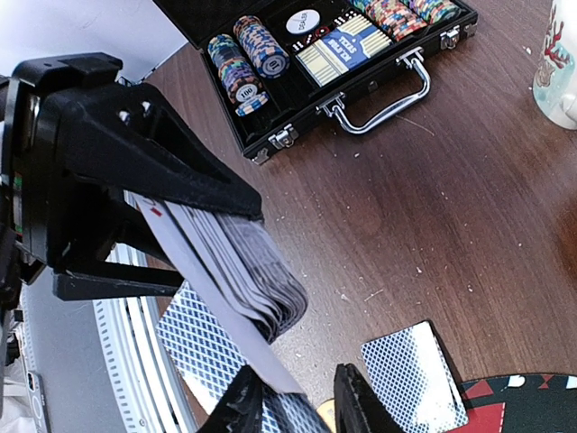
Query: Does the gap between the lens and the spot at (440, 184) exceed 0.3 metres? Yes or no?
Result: no
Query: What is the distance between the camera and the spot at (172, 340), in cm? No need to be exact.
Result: Its depth is about 12 centimetres.
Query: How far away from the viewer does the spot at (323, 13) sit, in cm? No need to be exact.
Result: Looks like 34 centimetres.
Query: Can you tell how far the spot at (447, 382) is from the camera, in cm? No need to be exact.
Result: It's 20 centimetres away.
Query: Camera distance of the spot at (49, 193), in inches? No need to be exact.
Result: About 3 inches from the camera.
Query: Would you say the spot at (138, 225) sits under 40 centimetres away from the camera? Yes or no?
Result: yes
